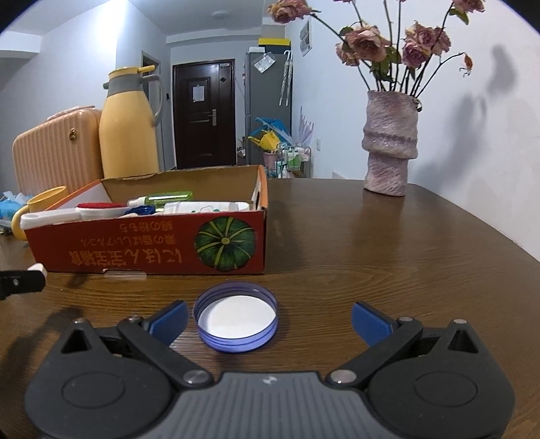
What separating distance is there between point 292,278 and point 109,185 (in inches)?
15.96

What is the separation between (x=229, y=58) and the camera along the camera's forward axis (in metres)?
3.62

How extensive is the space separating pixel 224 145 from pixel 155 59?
2087 millimetres

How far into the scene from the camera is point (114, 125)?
16.52 inches

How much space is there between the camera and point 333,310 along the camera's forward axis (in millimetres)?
212

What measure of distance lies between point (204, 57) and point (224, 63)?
0.43m

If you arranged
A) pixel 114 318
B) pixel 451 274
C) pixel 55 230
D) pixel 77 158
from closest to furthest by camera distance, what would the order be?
1. pixel 114 318
2. pixel 55 230
3. pixel 451 274
4. pixel 77 158

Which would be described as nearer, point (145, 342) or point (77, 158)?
point (145, 342)

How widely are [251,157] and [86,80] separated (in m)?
2.35

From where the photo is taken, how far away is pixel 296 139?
2568mm

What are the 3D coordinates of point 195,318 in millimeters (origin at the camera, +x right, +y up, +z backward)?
(-59, -58, -185)

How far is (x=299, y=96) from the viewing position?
2263 millimetres

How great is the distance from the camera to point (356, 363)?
0.203 feet

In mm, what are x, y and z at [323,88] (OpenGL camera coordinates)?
(380, 1127, -1553)

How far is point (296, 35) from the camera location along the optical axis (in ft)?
6.80

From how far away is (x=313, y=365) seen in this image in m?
0.16

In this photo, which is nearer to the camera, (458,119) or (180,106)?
(458,119)

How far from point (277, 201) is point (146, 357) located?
0.43 m

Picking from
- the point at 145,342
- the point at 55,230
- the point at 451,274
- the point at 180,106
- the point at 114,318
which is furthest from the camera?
the point at 180,106

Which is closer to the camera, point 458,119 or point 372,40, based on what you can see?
point 372,40

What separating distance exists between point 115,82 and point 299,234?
1.704ft

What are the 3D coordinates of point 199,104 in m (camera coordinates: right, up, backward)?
(-1.311, 2.550, -3.967)

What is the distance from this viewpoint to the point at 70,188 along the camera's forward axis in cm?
45.2
